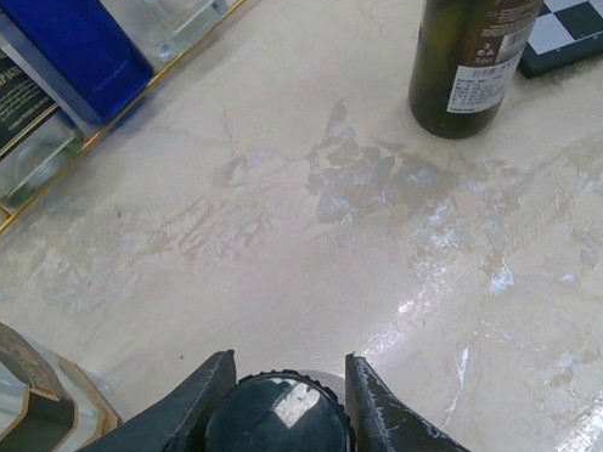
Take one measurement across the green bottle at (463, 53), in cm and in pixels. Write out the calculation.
Actual span ≈ 6.8 cm
Endpoints: (418, 45), (517, 63)
Apparent span = sqrt((517 - 418)^2 + (63 - 45)^2) = 101 px
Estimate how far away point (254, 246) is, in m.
0.391
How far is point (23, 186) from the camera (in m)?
0.363
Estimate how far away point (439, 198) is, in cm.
40.2
